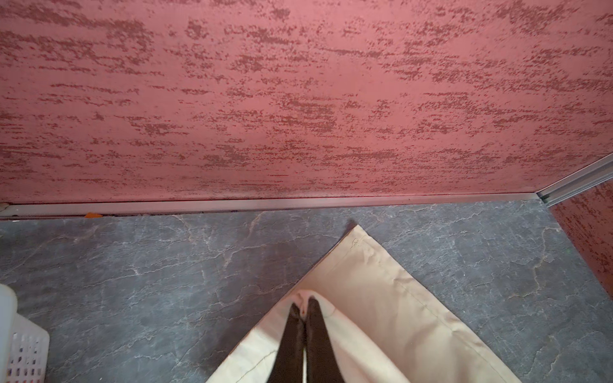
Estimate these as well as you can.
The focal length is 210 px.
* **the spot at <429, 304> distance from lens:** 37.1 centimeters
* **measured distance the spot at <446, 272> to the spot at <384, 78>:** 35.3 centimeters
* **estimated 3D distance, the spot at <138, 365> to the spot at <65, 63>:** 34.2 centimeters
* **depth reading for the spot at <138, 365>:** 28.7 centimeters
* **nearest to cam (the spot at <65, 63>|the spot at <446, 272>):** The spot at <65, 63>
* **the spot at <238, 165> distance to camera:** 35.0 centimeters
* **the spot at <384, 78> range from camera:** 24.4 centimeters
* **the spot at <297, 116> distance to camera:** 27.7 centimeters
